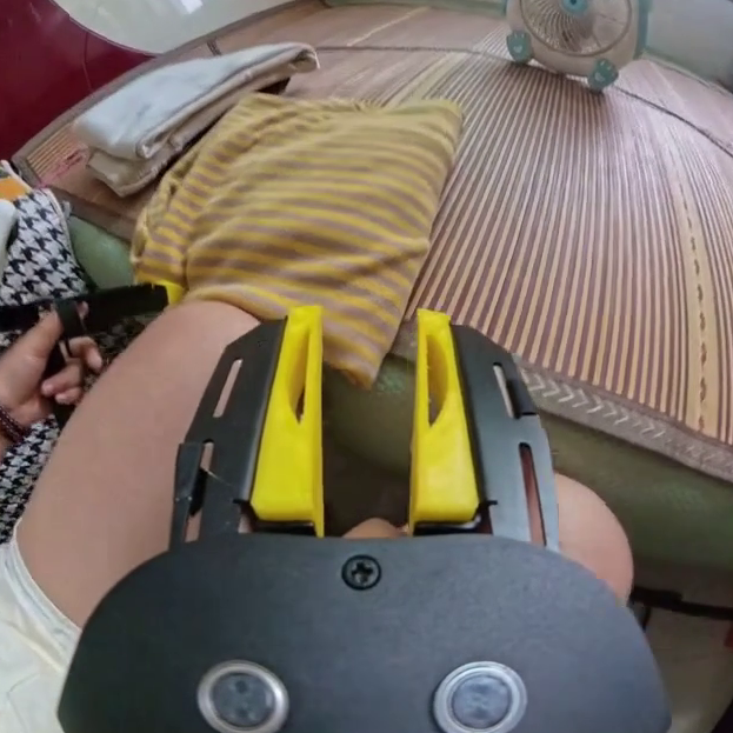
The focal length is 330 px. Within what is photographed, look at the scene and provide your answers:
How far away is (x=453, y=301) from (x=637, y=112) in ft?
2.104

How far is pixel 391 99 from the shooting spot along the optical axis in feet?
1.379

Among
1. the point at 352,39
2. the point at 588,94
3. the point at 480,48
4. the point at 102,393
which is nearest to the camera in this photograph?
the point at 102,393

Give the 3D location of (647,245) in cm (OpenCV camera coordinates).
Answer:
(31.4, -12.3, 26.9)

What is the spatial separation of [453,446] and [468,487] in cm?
1.1

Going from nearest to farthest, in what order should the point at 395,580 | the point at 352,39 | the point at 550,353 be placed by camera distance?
the point at 395,580 → the point at 550,353 → the point at 352,39

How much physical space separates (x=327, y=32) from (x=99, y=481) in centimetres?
125.6

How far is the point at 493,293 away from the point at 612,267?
13.8 cm

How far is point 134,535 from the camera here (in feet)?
0.526

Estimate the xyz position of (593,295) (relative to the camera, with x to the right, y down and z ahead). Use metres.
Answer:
(0.213, -0.060, 0.260)

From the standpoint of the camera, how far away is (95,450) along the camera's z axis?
183 mm

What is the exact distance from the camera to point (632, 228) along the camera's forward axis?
0.279 m

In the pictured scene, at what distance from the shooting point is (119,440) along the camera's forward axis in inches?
7.26

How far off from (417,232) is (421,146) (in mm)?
101

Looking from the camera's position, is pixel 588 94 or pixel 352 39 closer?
pixel 588 94

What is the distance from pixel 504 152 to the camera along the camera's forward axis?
0.347 metres

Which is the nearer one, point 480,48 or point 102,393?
point 102,393

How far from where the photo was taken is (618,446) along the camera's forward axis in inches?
8.67

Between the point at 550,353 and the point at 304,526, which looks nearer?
the point at 304,526

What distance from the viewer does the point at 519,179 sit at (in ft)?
1.065

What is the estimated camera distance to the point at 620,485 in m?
0.218

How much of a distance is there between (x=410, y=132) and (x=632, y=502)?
0.411 metres

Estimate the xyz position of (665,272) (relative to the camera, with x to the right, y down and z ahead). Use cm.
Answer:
(31.9, -8.8, 25.3)
